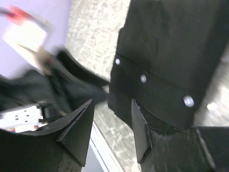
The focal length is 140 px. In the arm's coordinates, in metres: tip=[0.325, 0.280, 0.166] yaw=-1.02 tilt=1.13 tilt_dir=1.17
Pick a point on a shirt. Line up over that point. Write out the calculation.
Shirt: pixel (168, 53)
Spot straight below the gripper: (176, 94)
Gap right in the picture ≈ -0.013 m
Gap up in the picture ≈ 0.067 m
Picture right, in the arm's axes = (cos(yaw), sin(yaw)) = (cos(-1.02), sin(-1.02)) = (0.523, -0.852)
Picture up, in the arm's axes = (-sin(yaw), cos(yaw)) = (0.852, 0.523)
Move = gap right × picture right + gap up × picture up = -0.013 × (0.523, -0.852) + 0.067 × (0.852, 0.523) = (0.050, 0.046) m
Target = tip + move = (0.325, 0.280) + (0.050, 0.046) = (0.375, 0.326) m
Length of the move = √(0.050² + 0.046²) = 0.068 m
Lined up already (within 0.02 m)? 0.068 ≥ 0.02, so no
